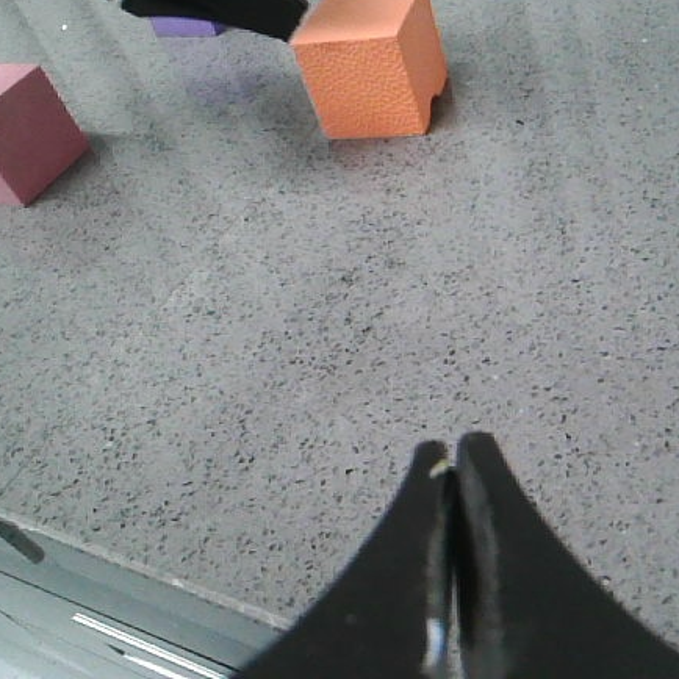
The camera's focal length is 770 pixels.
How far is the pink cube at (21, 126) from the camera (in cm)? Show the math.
Actual span ≈ 7.9 cm
Edges: (21, 64), (21, 204)
Apparent span = 204 - 64 = 140 px
Depth = focal length * actual span / apparent span = 770 * 7.9 / 140 = 43.5 cm
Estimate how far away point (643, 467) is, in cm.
25.4
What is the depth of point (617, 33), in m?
0.459
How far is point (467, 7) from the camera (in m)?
0.526
